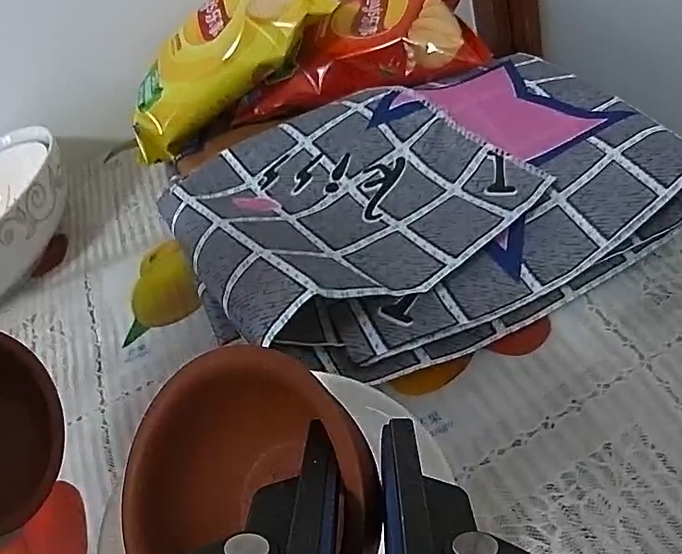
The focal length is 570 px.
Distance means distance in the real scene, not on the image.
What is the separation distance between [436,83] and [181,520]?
320 millimetres

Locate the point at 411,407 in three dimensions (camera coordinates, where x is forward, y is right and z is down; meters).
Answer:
(0.246, 0.031, 0.058)

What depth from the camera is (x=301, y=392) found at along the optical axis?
114 millimetres

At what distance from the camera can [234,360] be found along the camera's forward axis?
12.4 cm

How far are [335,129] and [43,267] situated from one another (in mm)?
249

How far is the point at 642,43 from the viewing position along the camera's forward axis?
415 millimetres

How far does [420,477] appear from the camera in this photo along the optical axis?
0.310 ft

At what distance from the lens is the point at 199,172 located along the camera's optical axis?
1.103 feet

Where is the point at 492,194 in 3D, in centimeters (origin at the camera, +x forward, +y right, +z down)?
(28.6, 7.8, -4.3)

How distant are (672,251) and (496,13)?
38.8cm

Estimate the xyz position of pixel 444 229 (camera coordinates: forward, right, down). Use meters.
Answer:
(0.276, 0.051, -0.023)

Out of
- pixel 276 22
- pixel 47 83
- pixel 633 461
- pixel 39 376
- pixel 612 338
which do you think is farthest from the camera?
pixel 47 83

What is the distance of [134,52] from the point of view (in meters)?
0.468

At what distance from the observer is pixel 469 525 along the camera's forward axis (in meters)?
0.085

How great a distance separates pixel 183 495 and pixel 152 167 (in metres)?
0.378

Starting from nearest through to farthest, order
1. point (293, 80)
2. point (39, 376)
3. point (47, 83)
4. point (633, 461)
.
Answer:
point (39, 376)
point (633, 461)
point (293, 80)
point (47, 83)

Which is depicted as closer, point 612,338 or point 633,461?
point 633,461

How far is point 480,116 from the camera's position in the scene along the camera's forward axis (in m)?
0.316

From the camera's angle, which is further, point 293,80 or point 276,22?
point 293,80

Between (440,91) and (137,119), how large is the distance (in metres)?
0.227

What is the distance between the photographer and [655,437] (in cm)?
20.5

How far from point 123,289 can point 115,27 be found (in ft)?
0.857

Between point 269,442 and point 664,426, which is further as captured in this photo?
point 664,426
